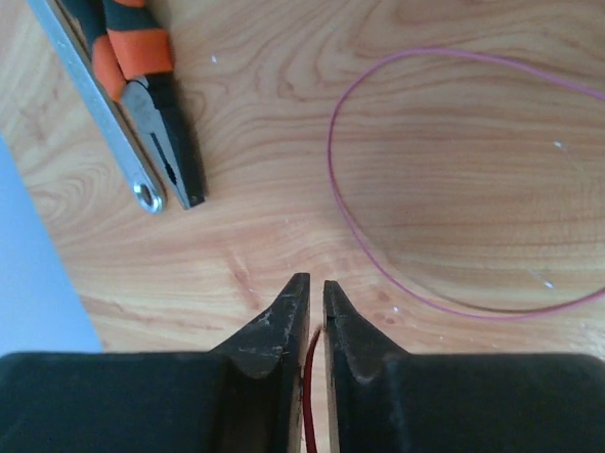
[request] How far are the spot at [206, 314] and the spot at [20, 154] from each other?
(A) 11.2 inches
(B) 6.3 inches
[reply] A
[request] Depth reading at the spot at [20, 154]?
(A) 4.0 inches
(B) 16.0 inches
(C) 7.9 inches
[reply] B
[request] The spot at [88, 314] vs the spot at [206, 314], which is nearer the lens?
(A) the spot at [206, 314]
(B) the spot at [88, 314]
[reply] A
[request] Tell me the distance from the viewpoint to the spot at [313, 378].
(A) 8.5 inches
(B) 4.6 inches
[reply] A
